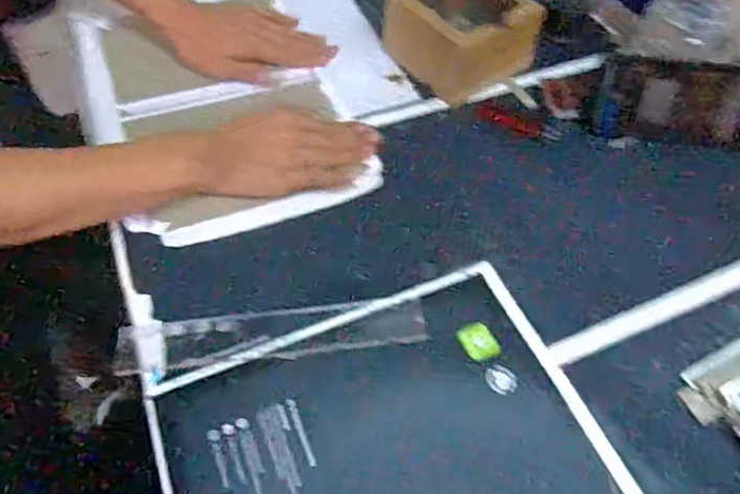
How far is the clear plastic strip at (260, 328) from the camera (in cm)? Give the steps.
Edge pixels: (115, 354), (424, 320)
Physical size ≈ 23.6 cm
Size in the image = √((424 - 115)² + (354 - 320)²) = 311 px
Focal length ≈ 620 px
Depth = focal length · physical size / size in the image = 620 · 23.6 / 311 = 47.0 cm
